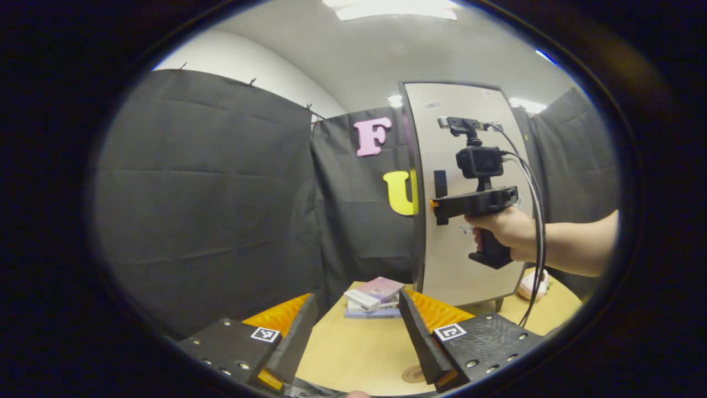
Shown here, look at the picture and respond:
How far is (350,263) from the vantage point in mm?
1175

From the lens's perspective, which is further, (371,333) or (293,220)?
(293,220)

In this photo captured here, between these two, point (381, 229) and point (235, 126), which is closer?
point (235, 126)

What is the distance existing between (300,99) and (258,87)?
1.814ft

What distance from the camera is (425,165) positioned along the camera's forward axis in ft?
1.508

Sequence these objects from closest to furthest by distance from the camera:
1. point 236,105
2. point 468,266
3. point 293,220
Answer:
point 468,266 → point 236,105 → point 293,220

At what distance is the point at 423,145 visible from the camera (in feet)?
1.507

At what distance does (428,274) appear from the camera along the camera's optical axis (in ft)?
1.531

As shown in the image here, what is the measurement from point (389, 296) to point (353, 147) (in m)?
1.110

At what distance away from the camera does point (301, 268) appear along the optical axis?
3.422ft

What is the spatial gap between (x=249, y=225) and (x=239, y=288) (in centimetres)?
39.2

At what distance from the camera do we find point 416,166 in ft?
1.545

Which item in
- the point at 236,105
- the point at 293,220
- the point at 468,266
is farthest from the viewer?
the point at 293,220

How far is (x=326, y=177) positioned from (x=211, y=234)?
0.877 metres

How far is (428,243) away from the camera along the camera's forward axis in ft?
1.520

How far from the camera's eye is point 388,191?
1.139 m

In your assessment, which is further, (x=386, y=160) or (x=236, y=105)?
(x=386, y=160)

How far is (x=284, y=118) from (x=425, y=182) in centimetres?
108.1

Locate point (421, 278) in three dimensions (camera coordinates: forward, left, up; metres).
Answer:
(0.482, -0.218, -0.274)

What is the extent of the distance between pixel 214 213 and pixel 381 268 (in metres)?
1.066

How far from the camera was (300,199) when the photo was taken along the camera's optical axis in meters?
1.142

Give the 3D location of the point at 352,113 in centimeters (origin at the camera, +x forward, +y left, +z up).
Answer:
(127.2, 0.6, 81.7)

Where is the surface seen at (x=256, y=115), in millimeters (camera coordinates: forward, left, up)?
(827, 583, 589)
